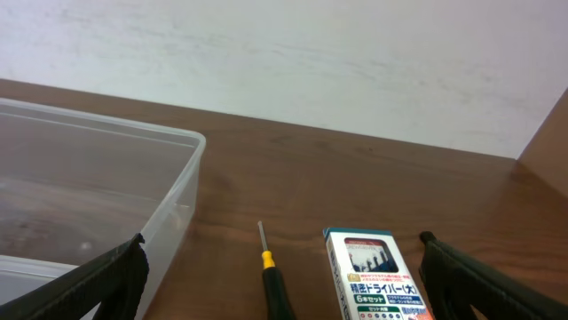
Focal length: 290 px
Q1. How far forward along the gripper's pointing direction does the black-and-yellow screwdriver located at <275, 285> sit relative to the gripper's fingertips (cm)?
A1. 12.8cm more.

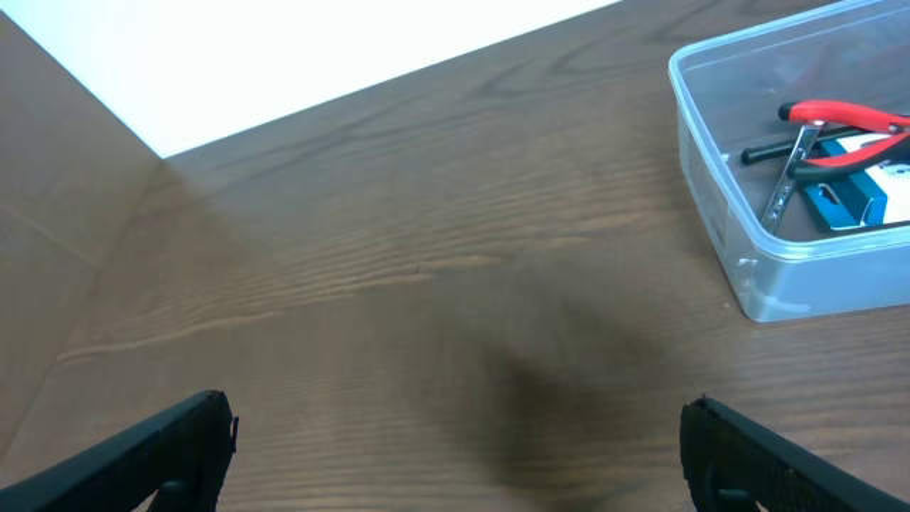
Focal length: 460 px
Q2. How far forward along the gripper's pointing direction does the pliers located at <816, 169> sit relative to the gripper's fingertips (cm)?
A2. 22.2cm more.

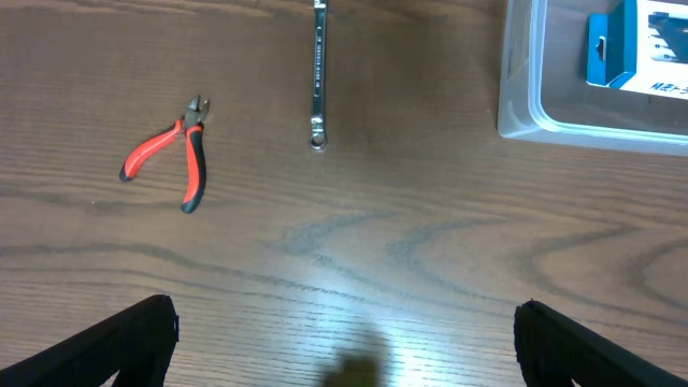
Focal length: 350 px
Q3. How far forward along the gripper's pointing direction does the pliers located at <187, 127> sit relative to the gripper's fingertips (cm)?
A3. 25.7cm more.

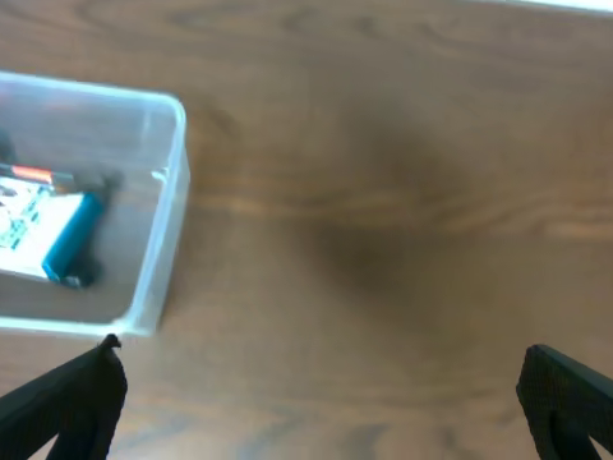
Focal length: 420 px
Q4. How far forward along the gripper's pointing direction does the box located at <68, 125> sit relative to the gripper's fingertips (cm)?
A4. 28.0cm more.

